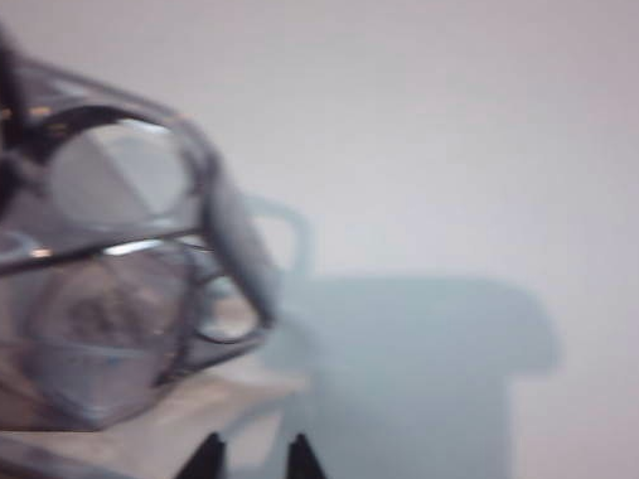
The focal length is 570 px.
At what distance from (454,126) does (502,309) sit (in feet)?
0.210

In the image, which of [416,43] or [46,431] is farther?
[416,43]

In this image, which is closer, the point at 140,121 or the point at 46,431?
the point at 46,431

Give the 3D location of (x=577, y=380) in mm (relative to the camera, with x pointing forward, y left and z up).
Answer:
(154, -68, -37)

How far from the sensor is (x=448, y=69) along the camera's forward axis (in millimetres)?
202

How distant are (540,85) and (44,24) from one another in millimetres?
206

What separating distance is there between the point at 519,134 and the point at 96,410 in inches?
6.20

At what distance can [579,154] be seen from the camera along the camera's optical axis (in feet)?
0.591

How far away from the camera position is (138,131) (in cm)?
21.6

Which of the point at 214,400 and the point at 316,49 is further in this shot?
the point at 316,49

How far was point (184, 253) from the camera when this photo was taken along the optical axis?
0.618 feet

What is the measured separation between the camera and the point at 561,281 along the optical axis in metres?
0.165

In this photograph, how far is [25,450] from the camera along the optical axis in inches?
6.75

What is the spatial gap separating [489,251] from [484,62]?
0.234ft

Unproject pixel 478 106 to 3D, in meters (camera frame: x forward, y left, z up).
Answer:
(0.194, -0.053, 0.045)

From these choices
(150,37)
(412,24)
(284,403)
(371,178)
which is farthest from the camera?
(150,37)

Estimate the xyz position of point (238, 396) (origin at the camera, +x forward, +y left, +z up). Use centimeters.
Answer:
(16.8, 2.4, -4.6)

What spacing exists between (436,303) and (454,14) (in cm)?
11.1

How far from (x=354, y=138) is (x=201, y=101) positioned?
0.063 metres

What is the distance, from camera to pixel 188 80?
22.2cm

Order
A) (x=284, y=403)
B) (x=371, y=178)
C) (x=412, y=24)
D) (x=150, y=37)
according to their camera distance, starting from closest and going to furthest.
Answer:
(x=284, y=403), (x=371, y=178), (x=412, y=24), (x=150, y=37)

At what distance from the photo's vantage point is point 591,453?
14.6cm

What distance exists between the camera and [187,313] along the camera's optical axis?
18.1cm
